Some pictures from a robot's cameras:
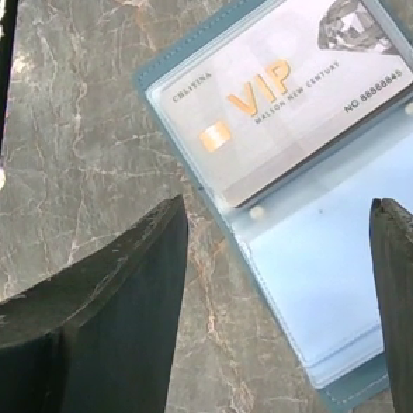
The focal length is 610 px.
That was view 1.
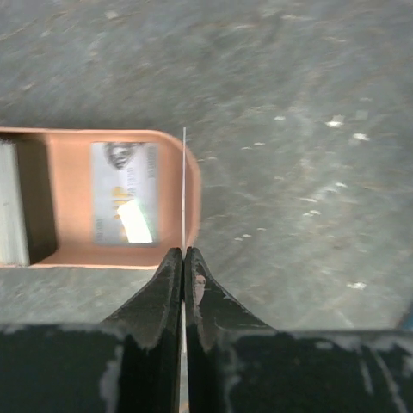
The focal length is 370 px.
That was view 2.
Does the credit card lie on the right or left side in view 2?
Left
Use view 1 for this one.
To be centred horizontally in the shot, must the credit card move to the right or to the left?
Left
